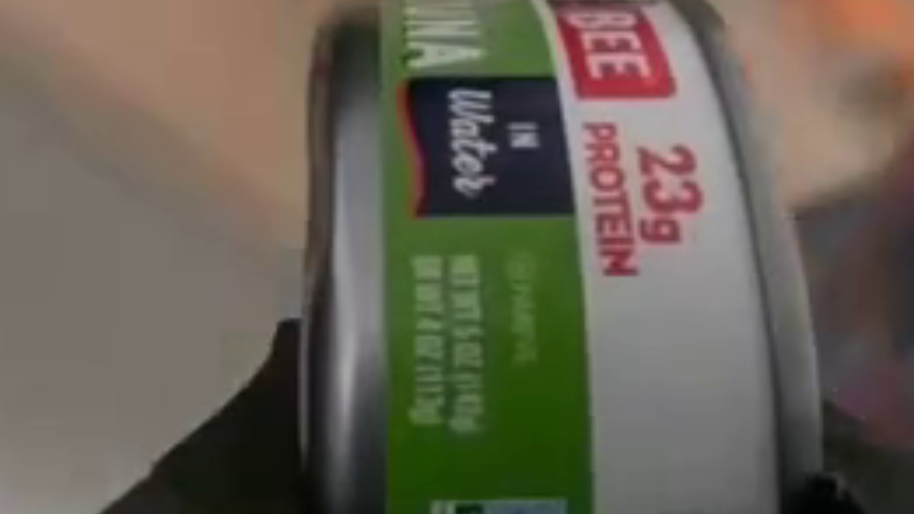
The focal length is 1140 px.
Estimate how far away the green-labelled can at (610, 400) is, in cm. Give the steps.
True span ≈ 3.4 cm
Edges: (302, 400), (817, 400)
Span in the image = 817 - 302 = 515 px
Distance from the camera = focal length · true span / span in the image = 1140 · 3.4 / 515 = 7.5 cm
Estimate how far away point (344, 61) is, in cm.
8.8
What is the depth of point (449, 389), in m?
0.074
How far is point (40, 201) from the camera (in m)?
0.344
